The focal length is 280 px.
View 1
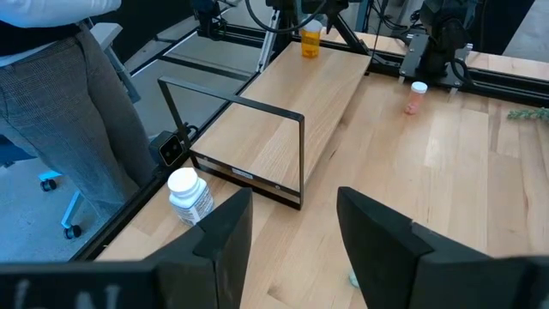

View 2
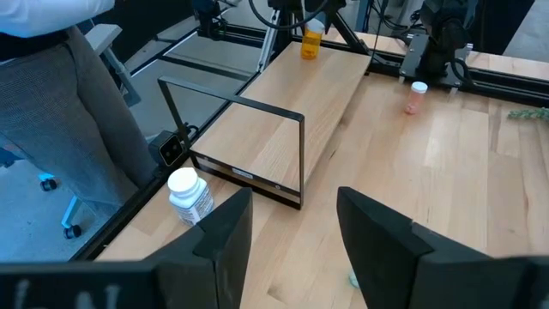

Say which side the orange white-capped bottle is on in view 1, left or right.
right

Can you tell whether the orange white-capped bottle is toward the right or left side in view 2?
right

